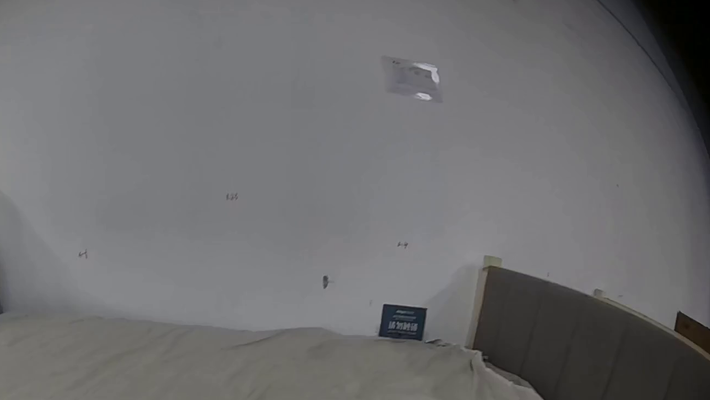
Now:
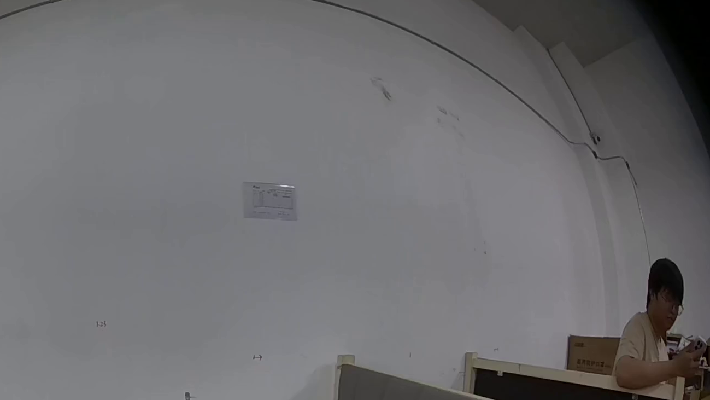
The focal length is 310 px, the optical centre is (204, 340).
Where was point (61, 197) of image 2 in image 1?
[176, 70]
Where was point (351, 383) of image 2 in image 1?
[500, 287]
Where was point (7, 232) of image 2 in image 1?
[117, 110]
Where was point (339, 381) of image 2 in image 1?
[484, 284]
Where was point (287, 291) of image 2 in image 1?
[435, 177]
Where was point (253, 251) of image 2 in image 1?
[398, 130]
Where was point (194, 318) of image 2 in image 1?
[337, 194]
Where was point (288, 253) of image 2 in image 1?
[434, 136]
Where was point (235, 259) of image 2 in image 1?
[380, 135]
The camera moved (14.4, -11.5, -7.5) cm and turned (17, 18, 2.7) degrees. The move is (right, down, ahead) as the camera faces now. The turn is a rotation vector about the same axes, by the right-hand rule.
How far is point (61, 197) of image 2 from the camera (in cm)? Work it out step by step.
Match in image 1: (176, 70)
Lens distortion: too large to triangulate
Depth ≈ 112.7 cm
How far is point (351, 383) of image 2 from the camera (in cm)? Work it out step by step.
Match in image 1: (500, 287)
Lens distortion: too large to triangulate
Depth ≈ 99.1 cm
